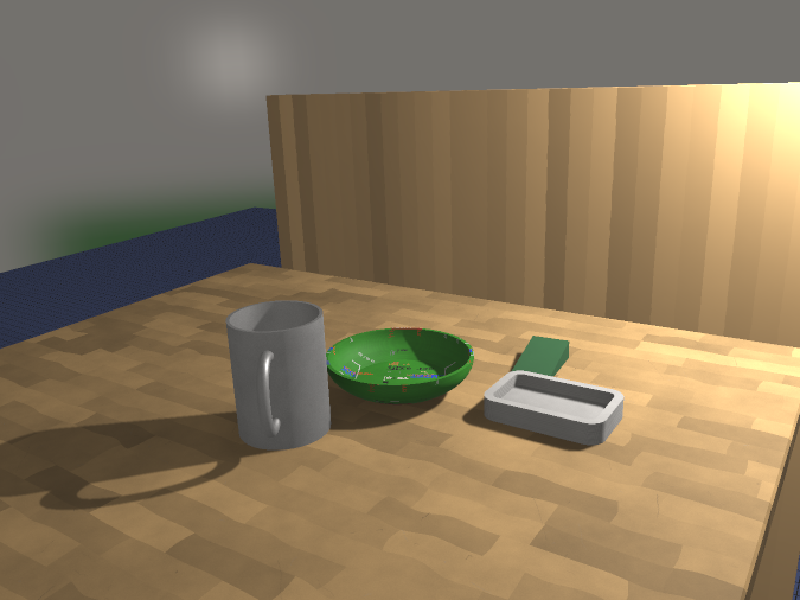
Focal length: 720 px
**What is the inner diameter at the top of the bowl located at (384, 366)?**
141 millimetres

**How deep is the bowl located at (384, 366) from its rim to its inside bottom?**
29 millimetres

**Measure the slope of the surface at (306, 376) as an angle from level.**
90 deg

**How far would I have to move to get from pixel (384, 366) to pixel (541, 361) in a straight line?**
163 millimetres

